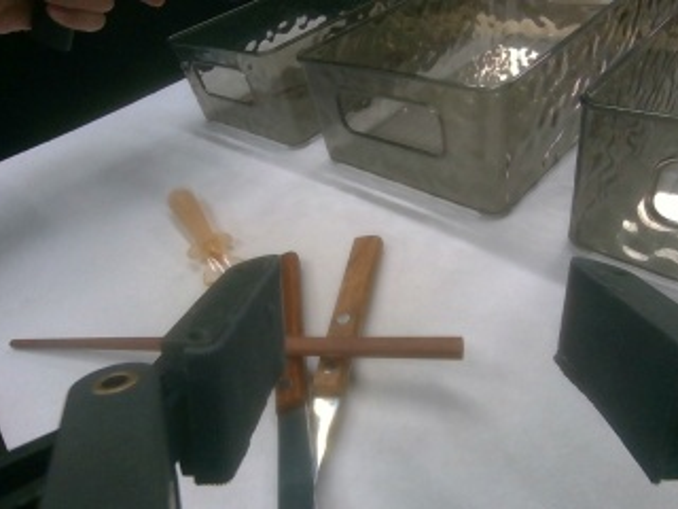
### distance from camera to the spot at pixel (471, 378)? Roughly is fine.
Approx. 0.19 meters

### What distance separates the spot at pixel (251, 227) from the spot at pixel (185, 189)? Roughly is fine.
Approx. 0.09 meters

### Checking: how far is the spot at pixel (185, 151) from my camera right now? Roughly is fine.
Approx. 0.41 meters

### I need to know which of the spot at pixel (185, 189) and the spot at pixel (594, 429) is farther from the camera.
The spot at pixel (185, 189)

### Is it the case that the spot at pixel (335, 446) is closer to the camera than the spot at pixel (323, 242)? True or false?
True

